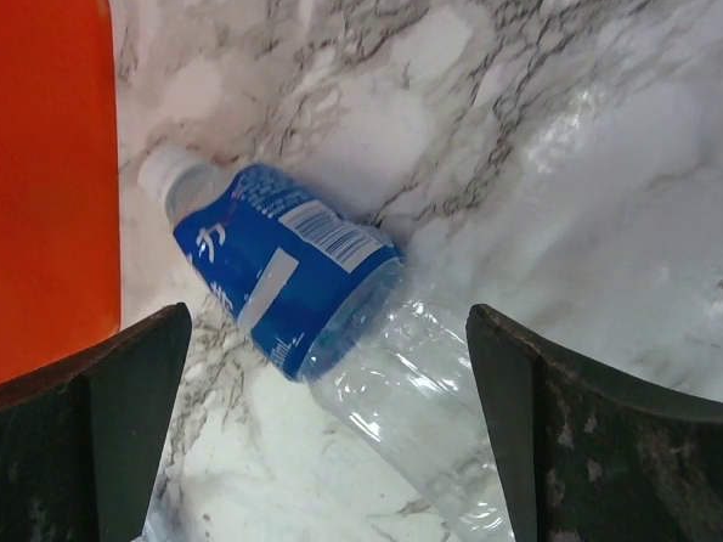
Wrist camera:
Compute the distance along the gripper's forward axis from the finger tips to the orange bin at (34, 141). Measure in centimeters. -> 11.3 centimeters
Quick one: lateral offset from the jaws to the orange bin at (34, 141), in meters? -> Left 0.148 meters
